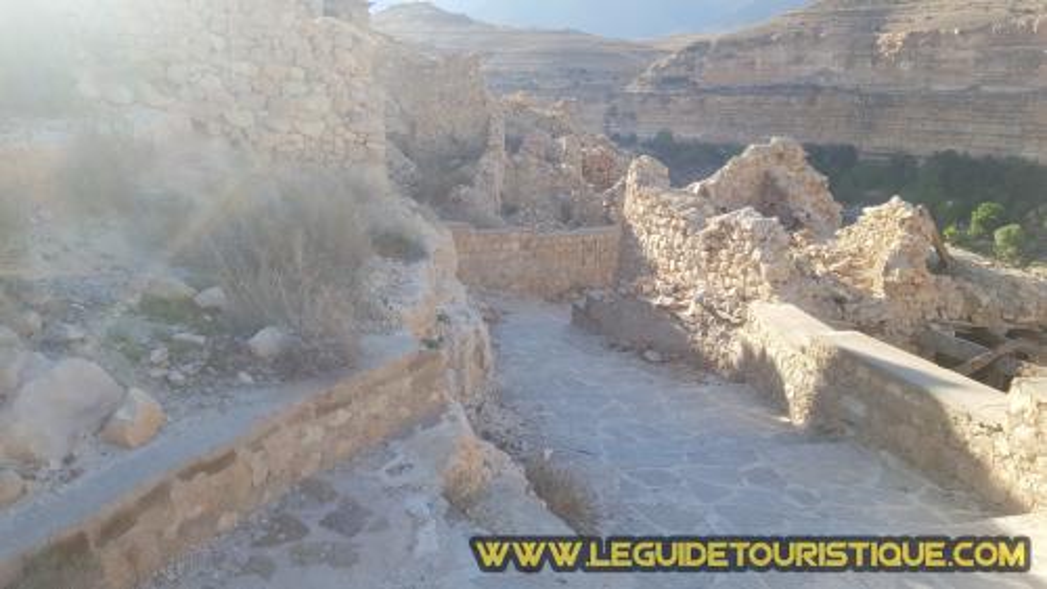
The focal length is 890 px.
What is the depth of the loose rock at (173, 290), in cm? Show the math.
Opposite edges: (145, 285), (195, 293)
Physical size ~ 25.5 cm
Size in pixels = sqrt((195 - 145)**2 + (293 - 285)**2) = 51 px
Depth = focal length * physical size / size in pixels = 890 * 25.5 / 51 = 445.0 cm
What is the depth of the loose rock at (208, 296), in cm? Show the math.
Opposite edges: (193, 298), (227, 298)
Physical size ~ 16.9 cm
Size in pixels = 227 - 193 = 34 px
Depth = focal length * physical size / size in pixels = 890 * 16.9 / 34 = 442.4 cm
